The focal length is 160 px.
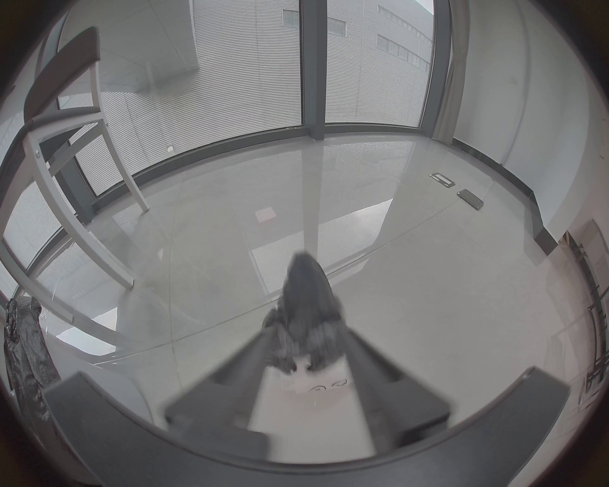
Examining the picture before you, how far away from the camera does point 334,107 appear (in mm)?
934

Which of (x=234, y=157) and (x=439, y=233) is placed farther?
(x=234, y=157)

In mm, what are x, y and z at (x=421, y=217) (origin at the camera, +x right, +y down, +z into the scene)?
(356, -82, 437)

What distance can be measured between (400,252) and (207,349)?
1.434 ft

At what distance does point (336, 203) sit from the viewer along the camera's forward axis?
1.554ft

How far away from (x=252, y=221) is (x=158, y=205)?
1.494ft

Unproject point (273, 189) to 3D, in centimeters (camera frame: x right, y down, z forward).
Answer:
(-10.4, -18.4, 53.2)

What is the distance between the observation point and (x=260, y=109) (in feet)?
2.567

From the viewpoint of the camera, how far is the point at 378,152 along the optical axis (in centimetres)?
80.2

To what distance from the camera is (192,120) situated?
645 millimetres

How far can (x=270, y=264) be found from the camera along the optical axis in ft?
1.101

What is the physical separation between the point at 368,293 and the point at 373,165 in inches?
24.19

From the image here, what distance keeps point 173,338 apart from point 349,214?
0.494 m

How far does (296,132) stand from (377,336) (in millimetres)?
1089

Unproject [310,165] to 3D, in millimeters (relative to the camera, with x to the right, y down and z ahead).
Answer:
(25, -329, 654)

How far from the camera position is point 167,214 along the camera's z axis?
46.9 centimetres

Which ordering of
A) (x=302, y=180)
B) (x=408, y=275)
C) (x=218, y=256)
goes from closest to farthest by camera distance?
(x=408, y=275)
(x=218, y=256)
(x=302, y=180)

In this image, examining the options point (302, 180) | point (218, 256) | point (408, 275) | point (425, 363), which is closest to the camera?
point (425, 363)

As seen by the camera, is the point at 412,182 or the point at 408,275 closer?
the point at 408,275

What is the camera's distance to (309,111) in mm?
825

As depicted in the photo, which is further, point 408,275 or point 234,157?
point 234,157

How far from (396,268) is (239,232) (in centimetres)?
38.0

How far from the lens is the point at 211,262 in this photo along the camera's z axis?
340 millimetres
